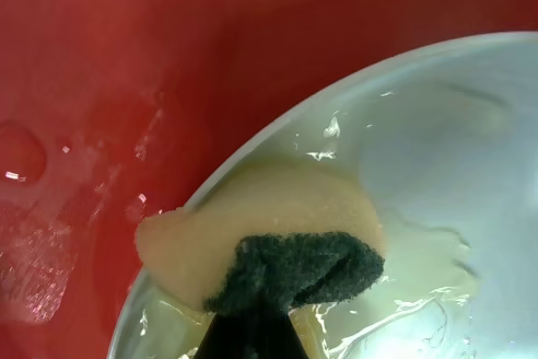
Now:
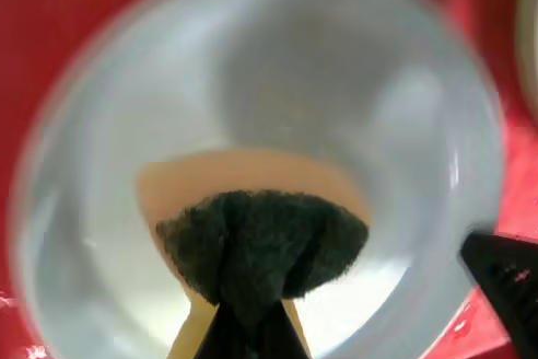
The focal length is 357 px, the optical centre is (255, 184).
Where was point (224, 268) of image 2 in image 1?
moved
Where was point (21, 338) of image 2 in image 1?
out of view
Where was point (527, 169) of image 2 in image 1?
out of view
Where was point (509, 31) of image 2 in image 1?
out of view
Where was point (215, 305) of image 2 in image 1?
on the gripper
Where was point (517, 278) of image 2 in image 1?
out of view
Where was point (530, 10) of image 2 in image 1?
out of view
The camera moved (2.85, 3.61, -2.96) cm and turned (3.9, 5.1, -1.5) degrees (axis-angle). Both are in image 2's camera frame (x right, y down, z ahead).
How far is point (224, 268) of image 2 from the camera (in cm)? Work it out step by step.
Match in image 1: it moved, so can't triangulate
Estimated depth ≈ 8.2 cm
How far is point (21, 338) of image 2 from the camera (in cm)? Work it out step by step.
Match in image 1: out of view, so can't triangulate
Estimated depth ≈ 13.2 cm
